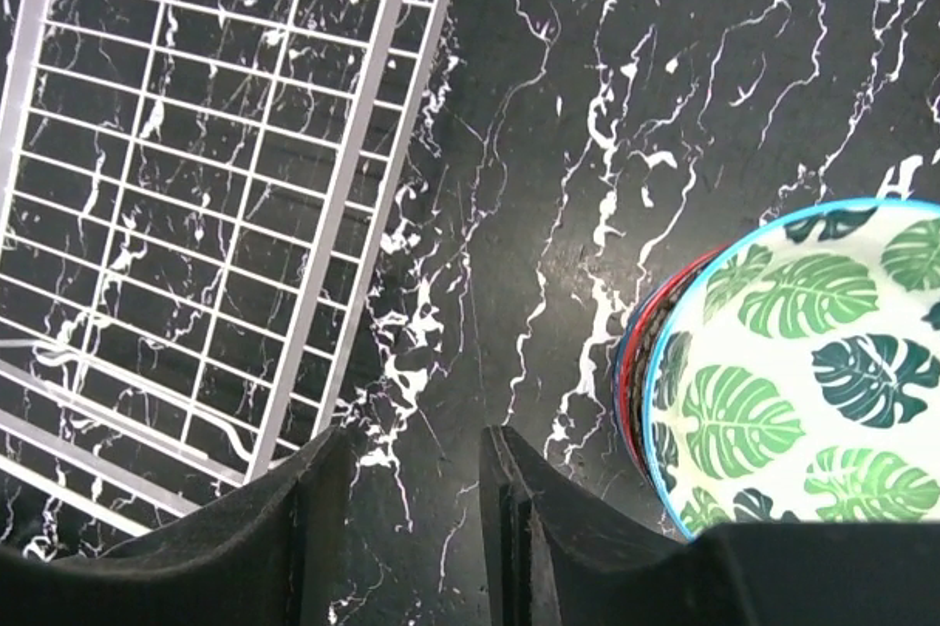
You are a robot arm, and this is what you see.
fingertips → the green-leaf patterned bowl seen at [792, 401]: 0.15 meters
